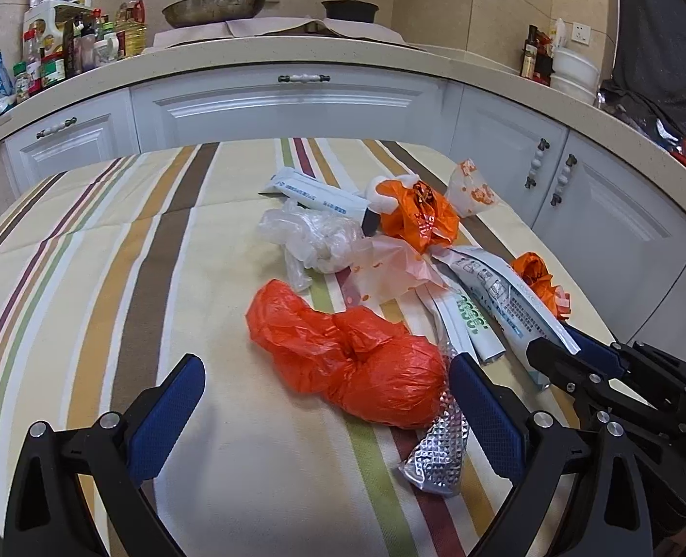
the spot at (401, 78) observed depth ... 0.628 meters
the spot at (430, 410) camera depth ... 0.112 meters
estimated depth of the spot at (507, 409) ... 0.074 meters
nearer item, the spot at (120, 256) vs the spot at (484, 500) ... the spot at (484, 500)
d_depth(the spot at (208, 340), the spot at (168, 422)) ... 0.078 meters
range the spot at (120, 256) to the spot at (208, 340) ... 0.127 meters
